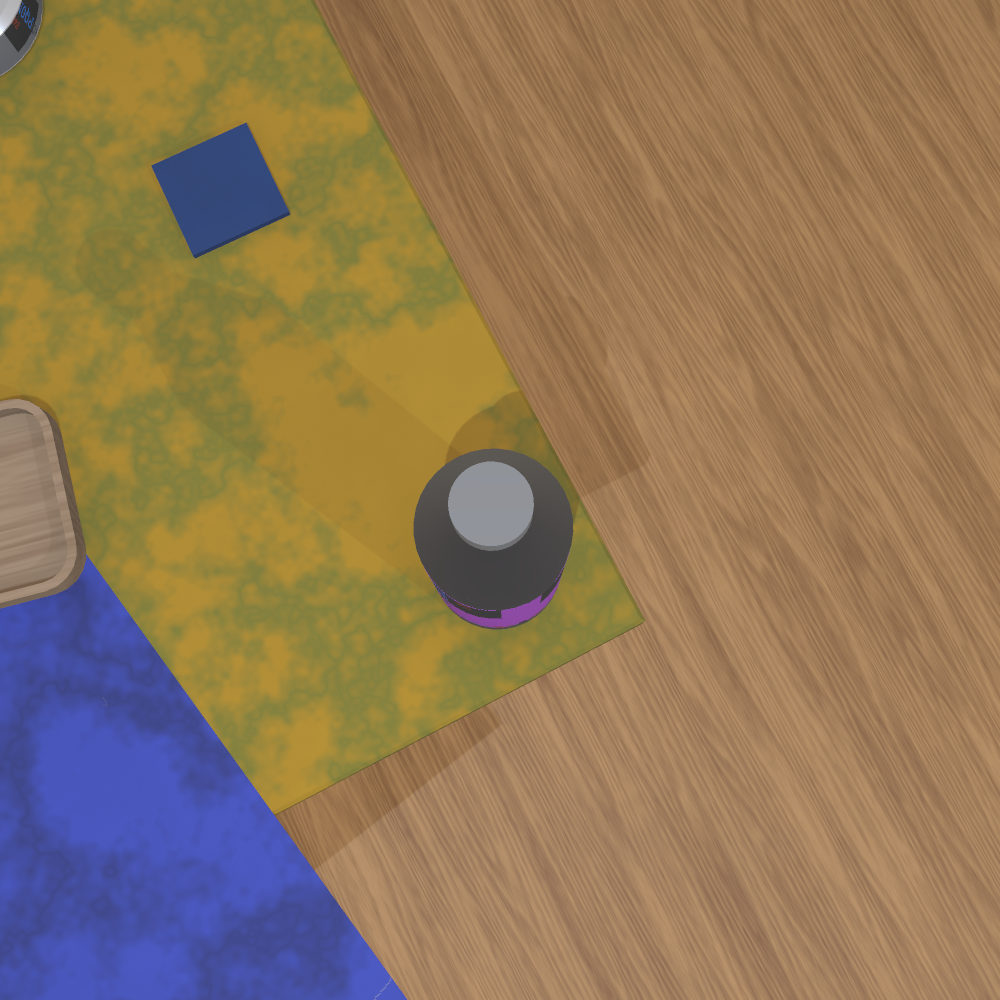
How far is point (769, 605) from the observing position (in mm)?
1447

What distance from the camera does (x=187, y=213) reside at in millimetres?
682

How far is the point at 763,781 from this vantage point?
4.648ft

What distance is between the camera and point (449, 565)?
20.05 inches

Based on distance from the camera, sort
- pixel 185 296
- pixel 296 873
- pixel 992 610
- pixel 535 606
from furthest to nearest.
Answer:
pixel 992 610
pixel 185 296
pixel 296 873
pixel 535 606

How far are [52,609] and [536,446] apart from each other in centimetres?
24.9

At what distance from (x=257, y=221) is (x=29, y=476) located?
170 mm

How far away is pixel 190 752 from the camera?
0.643 m

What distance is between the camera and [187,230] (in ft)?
2.234

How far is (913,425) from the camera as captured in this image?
4.846 ft

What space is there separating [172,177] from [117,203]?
32 millimetres

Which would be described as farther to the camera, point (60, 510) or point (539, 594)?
point (60, 510)

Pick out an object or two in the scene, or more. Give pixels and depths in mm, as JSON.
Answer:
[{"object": "tile", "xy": [220, 190], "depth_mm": 684}]

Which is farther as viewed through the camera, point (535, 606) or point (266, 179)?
point (266, 179)

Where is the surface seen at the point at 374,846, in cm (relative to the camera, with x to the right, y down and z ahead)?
(-13.1, 36.2, 141.0)

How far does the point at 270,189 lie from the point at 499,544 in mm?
300

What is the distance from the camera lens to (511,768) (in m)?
1.421

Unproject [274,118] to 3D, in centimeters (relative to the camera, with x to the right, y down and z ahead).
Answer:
(-11.6, -19.7, 69.5)
